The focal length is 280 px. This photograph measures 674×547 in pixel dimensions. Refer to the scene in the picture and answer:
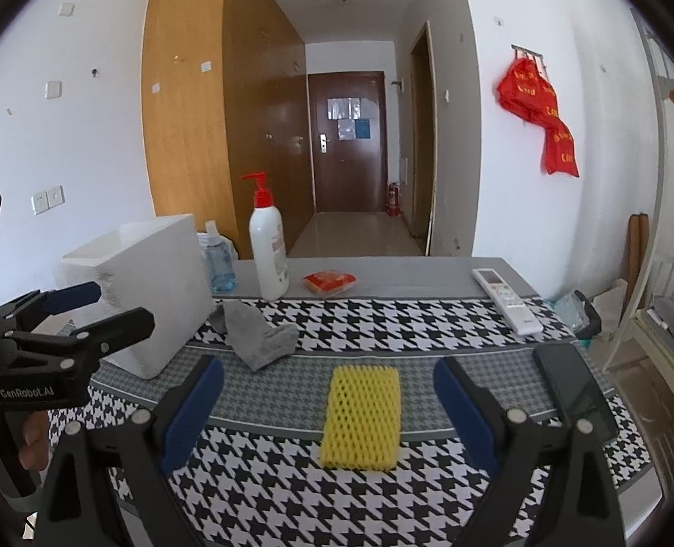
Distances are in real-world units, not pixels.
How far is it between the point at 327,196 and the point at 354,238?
1.249m

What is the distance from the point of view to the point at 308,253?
2589mm

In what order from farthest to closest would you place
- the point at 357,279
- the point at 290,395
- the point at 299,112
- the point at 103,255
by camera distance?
the point at 299,112 → the point at 357,279 → the point at 103,255 → the point at 290,395

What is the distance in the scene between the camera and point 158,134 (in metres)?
1.233

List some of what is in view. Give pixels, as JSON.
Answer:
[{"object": "yellow foam net", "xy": [361, 419]}]

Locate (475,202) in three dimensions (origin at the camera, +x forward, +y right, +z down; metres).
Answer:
(1.244, 0.696, -0.361)

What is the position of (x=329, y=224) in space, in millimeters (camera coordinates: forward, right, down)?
(3408, -88, -608)

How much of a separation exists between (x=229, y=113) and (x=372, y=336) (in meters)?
1.449

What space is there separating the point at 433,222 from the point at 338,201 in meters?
2.027

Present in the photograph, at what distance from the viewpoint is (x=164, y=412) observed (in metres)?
0.067

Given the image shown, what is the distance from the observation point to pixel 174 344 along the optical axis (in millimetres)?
314

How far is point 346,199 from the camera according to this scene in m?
3.848

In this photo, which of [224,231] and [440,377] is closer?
[440,377]

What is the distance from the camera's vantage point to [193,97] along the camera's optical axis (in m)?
1.140

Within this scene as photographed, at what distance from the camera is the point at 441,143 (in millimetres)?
1688

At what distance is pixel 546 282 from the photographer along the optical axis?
1339 millimetres

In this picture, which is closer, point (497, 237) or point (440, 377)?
point (440, 377)

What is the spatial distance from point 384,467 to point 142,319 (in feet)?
0.673
